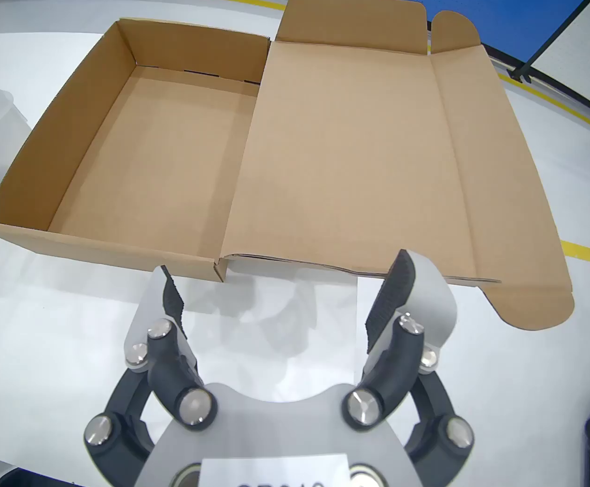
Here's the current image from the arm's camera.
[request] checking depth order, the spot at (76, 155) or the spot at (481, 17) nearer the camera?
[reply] spot at (76, 155)
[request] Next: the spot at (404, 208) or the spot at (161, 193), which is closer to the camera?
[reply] spot at (404, 208)
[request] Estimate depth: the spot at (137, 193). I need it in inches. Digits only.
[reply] 9.6
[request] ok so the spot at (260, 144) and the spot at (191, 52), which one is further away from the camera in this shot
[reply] spot at (191, 52)
